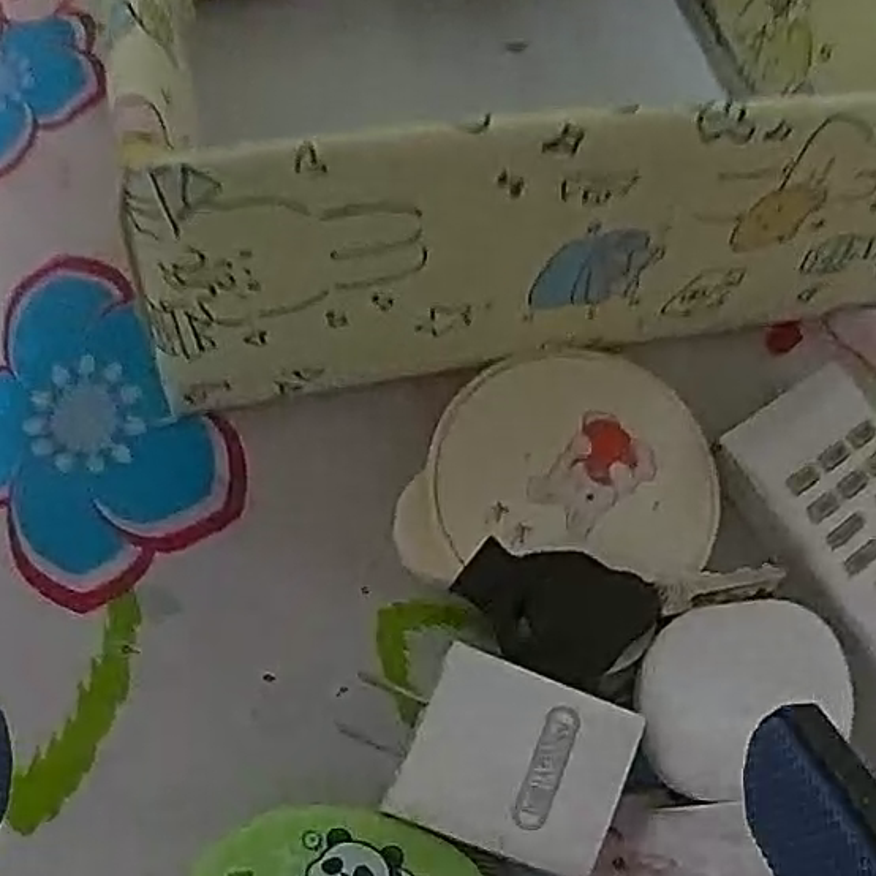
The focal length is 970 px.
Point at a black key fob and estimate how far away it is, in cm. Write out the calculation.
Location: (555, 600)
Edge pixels: (462, 570), (634, 646)
Apparent size = √((634 − 462)² + (646 − 570)²) = 188 px
Actual size ≈ 4.3 cm
Distance = focal length × actual size ÷ apparent size = 970 × 4.3 ÷ 188 = 22.2 cm
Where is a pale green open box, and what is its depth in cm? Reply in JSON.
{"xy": [555, 211], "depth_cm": 18.0}
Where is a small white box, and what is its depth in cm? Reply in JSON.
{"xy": [513, 758], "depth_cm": 19.0}
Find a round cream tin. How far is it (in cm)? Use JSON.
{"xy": [568, 467], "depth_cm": 23.2}
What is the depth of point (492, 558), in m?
0.221
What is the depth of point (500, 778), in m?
0.189
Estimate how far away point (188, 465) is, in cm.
23.6
